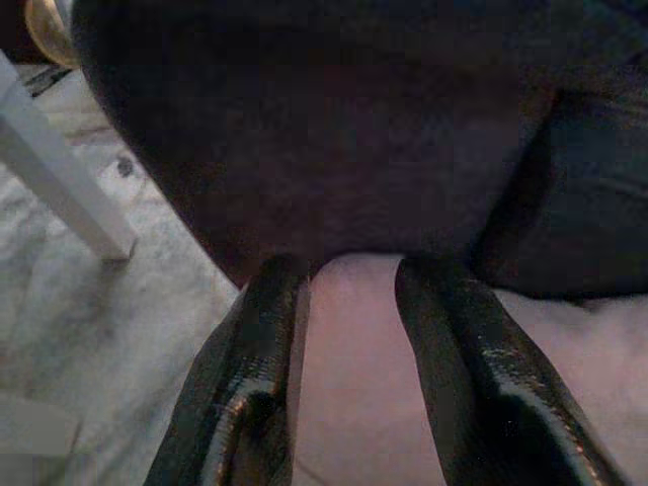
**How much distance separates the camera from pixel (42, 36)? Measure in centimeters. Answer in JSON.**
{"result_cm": 81.6}

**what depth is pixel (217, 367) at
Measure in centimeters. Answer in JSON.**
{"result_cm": 6.1}

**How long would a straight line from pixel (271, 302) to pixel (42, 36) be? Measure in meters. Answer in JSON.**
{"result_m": 1.024}

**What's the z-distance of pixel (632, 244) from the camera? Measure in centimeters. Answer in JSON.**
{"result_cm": 26.8}

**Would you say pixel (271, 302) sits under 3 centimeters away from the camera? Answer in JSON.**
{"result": false}

